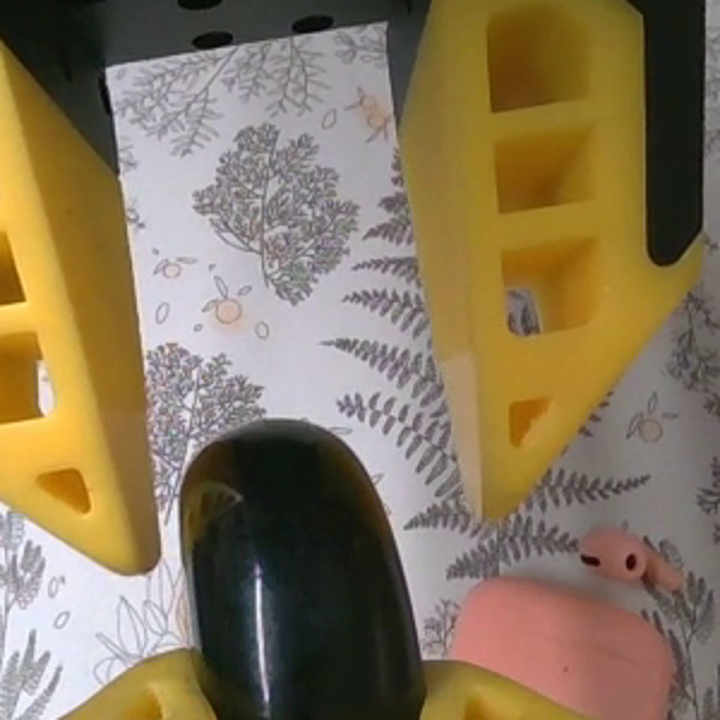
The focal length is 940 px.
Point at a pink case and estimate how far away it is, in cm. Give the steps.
Pixel: (577, 649)
Endpoints: (464, 602), (667, 689)
Size in the image = √((667 − 464)² + (689 − 602)²) = 221 px
Real size ≈ 5.9 cm
Depth = focal length × real size ÷ size in the image = 940 × 5.9 ÷ 221 = 25.1 cm
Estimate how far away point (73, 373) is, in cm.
9.8
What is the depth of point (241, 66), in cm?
36.6
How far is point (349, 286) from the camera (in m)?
0.325
